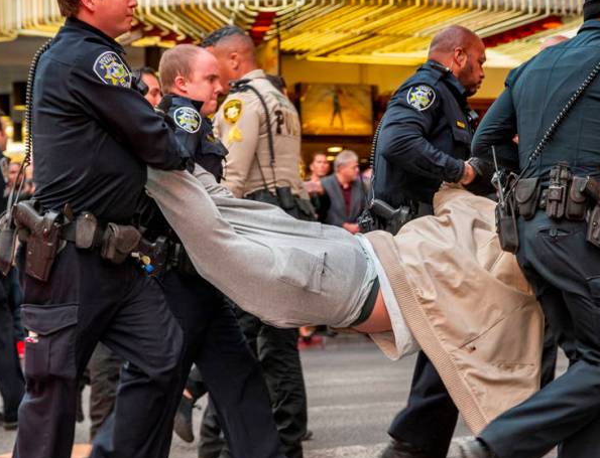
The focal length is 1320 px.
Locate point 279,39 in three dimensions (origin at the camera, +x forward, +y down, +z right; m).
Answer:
(18.67, -2.66, -0.28)

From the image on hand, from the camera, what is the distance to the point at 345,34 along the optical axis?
1891 centimetres

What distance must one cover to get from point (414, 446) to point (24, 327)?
1.81 metres

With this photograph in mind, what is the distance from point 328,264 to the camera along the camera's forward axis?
183 inches

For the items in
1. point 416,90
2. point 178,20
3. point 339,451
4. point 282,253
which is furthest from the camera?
point 178,20

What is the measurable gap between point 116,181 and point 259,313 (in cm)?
69

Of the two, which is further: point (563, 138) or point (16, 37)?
point (16, 37)

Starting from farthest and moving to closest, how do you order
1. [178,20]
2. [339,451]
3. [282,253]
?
[178,20] > [339,451] > [282,253]

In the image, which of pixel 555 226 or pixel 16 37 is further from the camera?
pixel 16 37

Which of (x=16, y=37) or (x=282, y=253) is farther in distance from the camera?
(x=16, y=37)

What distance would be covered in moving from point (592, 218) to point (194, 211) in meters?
1.41

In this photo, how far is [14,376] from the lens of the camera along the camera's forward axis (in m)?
8.35

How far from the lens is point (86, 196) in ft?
15.3

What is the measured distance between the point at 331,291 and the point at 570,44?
1.35 m

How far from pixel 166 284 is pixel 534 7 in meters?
12.0

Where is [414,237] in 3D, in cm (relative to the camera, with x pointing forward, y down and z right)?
(483, 3, 42)

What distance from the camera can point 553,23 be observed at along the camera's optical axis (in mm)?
17815

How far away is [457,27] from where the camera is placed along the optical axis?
20.2 ft

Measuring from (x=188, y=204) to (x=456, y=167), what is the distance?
1511 mm

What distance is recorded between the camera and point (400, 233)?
4.90 metres

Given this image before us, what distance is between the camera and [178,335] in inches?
194

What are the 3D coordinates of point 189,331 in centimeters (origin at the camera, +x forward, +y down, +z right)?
(531, 41, -44)

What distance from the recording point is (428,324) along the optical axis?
468cm
